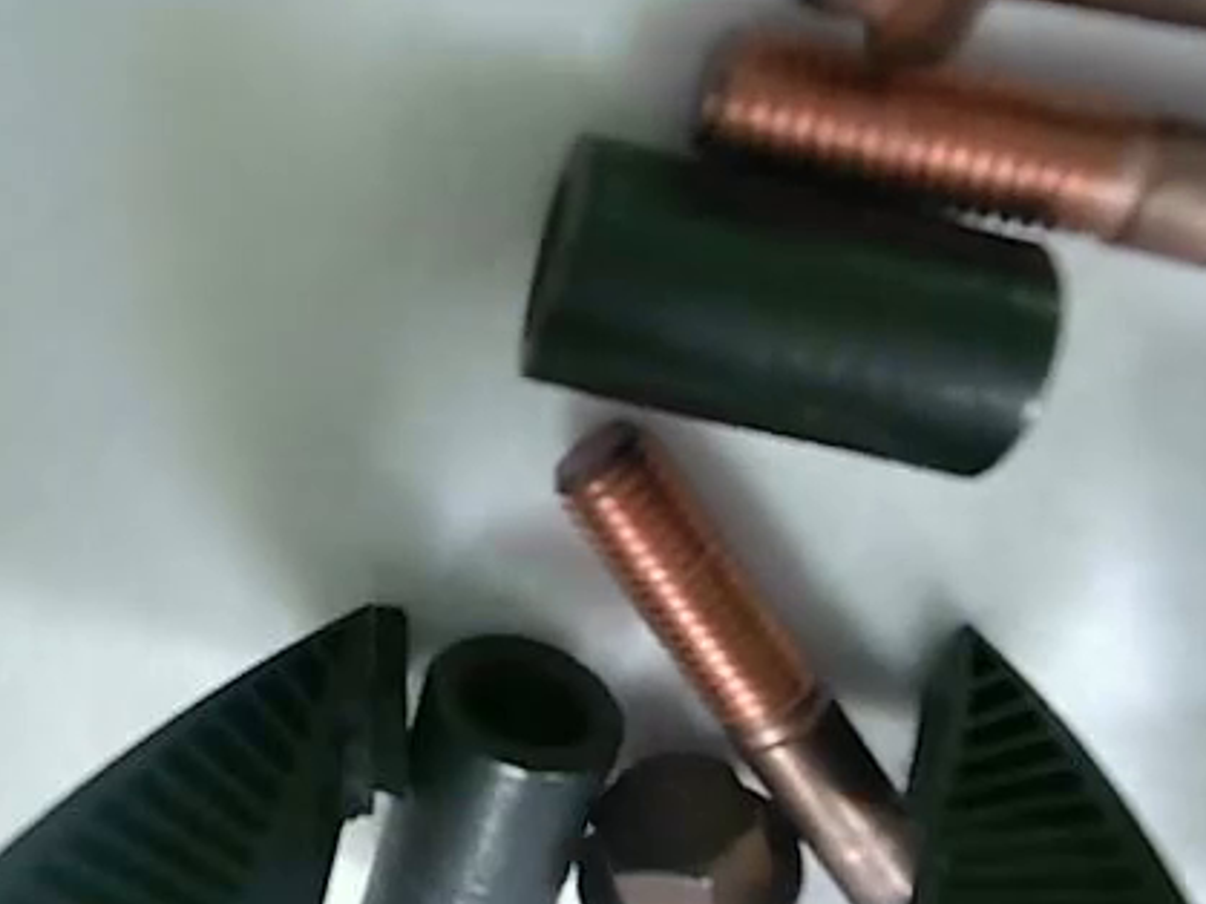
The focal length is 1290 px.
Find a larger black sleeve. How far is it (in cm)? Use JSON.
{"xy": [795, 309], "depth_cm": 9.9}
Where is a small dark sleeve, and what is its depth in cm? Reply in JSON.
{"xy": [493, 830], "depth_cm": 12.2}
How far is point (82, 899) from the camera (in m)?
0.092
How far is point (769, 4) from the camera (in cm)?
10.2
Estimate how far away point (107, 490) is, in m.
0.130
